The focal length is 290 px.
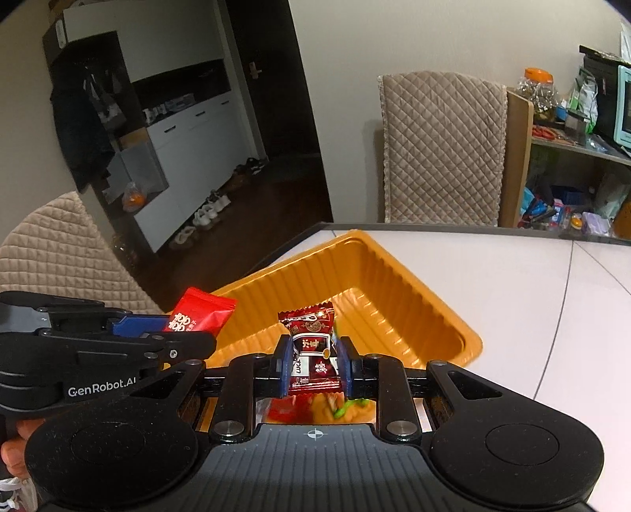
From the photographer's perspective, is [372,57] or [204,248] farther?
[204,248]

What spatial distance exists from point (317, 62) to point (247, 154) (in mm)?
2020

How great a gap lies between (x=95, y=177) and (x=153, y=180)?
1.491 feet

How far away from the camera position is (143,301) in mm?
804

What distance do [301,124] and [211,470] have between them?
2971 mm

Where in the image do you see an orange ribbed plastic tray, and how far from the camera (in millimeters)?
(398, 284), 297 millimeters

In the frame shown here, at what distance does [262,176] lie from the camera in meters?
2.743

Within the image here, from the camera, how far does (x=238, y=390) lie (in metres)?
0.072

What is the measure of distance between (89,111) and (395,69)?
1.855 metres

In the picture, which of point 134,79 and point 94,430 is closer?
point 94,430

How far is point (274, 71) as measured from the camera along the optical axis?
2322 mm

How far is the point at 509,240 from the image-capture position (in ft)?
1.288

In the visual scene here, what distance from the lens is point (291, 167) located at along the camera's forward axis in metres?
2.767

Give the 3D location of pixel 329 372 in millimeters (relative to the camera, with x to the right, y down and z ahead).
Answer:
(6, 44, 125)

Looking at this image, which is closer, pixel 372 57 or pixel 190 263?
pixel 372 57

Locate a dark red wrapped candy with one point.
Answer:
(312, 347)

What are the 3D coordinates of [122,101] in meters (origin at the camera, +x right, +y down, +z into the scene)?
(-1.350, -1.195, 1.478)

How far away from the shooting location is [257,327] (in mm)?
351

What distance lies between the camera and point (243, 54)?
7.420 feet
